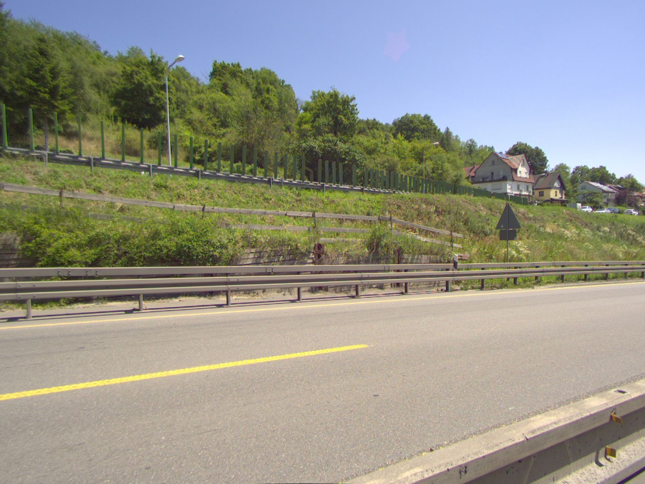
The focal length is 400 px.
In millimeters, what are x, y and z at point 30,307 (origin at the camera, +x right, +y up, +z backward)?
(-6028, -1302, -7920)

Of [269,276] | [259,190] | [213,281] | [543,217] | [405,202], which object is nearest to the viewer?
[213,281]

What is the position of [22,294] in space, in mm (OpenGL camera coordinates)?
(-5464, -913, -6988)

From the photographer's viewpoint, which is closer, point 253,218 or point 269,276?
point 269,276

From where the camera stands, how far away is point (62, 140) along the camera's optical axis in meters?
34.8

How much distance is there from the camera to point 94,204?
31.4ft

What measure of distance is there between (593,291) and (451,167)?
4643cm

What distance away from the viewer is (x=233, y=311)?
8.31 metres

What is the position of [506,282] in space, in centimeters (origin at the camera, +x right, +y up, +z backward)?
(708, -151, -1565)

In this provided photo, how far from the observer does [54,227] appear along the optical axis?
908cm

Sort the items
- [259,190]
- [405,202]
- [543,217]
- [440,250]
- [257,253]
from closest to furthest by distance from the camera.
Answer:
[257,253], [440,250], [259,190], [405,202], [543,217]

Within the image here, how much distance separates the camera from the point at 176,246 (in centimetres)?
1019

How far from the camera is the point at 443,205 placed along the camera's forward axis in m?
25.9

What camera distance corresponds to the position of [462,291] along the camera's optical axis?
12.7 meters

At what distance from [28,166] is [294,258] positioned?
27.6 ft

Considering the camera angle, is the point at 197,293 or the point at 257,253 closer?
the point at 197,293

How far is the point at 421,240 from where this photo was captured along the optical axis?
17.9 m

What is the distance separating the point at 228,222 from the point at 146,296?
304 centimetres

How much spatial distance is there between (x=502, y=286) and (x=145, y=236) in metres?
12.1

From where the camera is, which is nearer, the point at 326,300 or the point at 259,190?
the point at 326,300

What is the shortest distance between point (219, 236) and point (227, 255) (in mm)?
670

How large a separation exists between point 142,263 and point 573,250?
25.0 metres

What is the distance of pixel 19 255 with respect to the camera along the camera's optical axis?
8571mm
